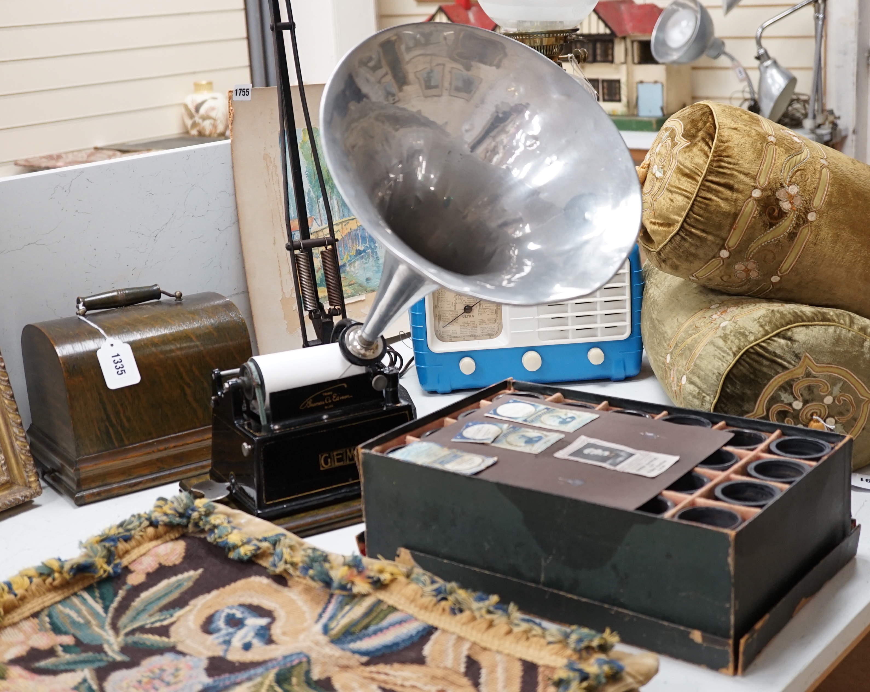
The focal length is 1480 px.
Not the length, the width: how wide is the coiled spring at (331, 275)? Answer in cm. 1.9
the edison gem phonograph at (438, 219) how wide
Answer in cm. 32.7
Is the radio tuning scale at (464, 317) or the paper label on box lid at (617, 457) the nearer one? paper label on box lid
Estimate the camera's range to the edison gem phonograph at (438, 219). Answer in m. 1.468
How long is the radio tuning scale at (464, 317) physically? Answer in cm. 8.8
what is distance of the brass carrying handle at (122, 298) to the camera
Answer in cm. 174.3
